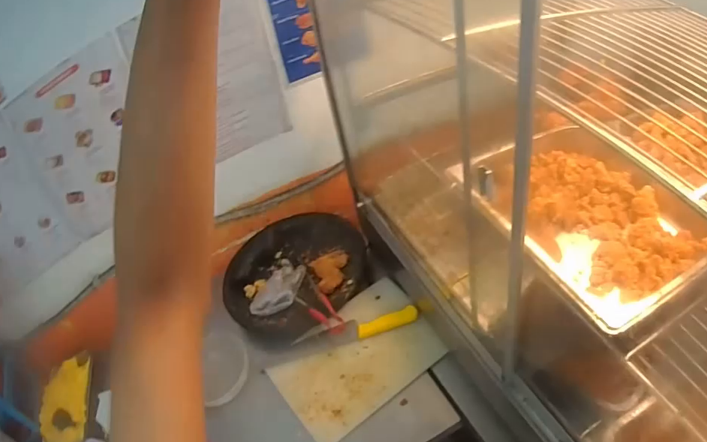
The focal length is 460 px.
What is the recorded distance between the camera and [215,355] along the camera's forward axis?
39.23 inches

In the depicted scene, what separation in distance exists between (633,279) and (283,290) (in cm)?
73.4

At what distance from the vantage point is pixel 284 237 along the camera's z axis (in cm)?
124.4

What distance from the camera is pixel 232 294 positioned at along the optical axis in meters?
1.098

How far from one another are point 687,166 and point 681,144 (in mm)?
48

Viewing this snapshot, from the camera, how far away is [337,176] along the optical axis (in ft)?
4.173

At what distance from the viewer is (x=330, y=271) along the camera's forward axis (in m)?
1.066

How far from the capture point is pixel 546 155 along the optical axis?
642mm

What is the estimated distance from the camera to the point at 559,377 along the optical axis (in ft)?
2.172

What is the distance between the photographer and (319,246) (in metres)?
1.172

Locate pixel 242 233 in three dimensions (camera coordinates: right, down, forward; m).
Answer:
(-0.311, 0.024, 1.260)

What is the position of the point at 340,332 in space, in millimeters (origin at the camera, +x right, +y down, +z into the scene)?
(-31, 230, 958)

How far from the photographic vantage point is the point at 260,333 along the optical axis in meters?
1.017

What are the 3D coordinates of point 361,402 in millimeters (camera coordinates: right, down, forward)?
(6, 344, 846)
